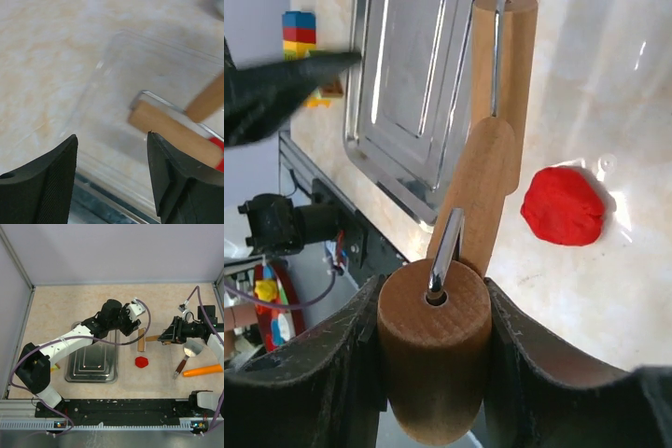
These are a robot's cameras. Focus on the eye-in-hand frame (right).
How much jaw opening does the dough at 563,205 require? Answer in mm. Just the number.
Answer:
64
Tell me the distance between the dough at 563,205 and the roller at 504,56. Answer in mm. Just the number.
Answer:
139
